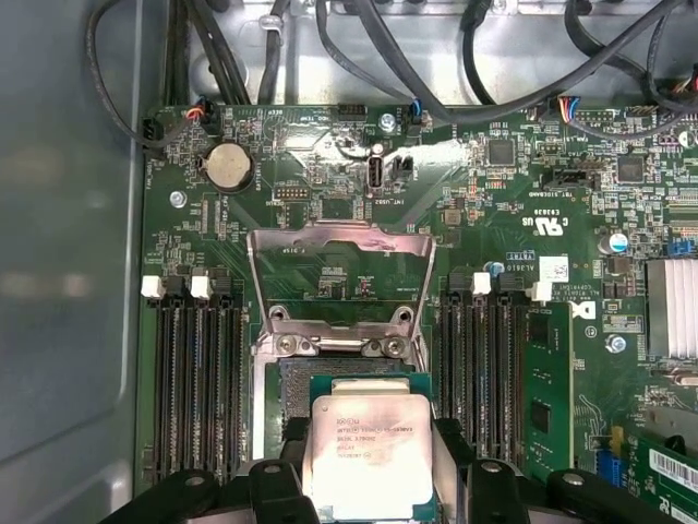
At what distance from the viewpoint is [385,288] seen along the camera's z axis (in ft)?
0.63

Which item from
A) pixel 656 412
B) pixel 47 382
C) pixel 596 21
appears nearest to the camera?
pixel 47 382

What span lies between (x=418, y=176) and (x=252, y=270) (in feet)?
0.28

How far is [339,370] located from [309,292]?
37 millimetres

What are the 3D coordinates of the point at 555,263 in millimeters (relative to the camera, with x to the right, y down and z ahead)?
(93, -1, 191)

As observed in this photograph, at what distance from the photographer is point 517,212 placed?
0.19 meters

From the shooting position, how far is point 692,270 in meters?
0.18

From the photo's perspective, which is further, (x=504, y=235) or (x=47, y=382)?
(x=504, y=235)

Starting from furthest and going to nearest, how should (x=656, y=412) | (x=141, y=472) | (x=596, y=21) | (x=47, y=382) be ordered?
(x=596, y=21)
(x=141, y=472)
(x=656, y=412)
(x=47, y=382)

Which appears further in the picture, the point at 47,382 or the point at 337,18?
the point at 337,18

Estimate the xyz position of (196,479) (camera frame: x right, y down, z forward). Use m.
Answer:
(-0.037, 0.053, 0.106)

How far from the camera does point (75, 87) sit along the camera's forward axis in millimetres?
152

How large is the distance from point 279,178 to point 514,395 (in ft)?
0.46

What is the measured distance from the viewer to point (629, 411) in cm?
18.6

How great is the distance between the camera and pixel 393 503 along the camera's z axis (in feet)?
0.50

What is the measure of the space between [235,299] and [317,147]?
7.8 centimetres

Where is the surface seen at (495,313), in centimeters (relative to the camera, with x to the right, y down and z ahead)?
(6.4, 2.0, 18.5)

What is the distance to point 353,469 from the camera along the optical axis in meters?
0.15

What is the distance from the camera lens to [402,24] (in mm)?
214

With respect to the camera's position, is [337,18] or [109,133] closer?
[109,133]

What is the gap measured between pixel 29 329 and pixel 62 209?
1.63 inches

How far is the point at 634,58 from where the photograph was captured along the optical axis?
19.6 centimetres

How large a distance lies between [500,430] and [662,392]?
74mm
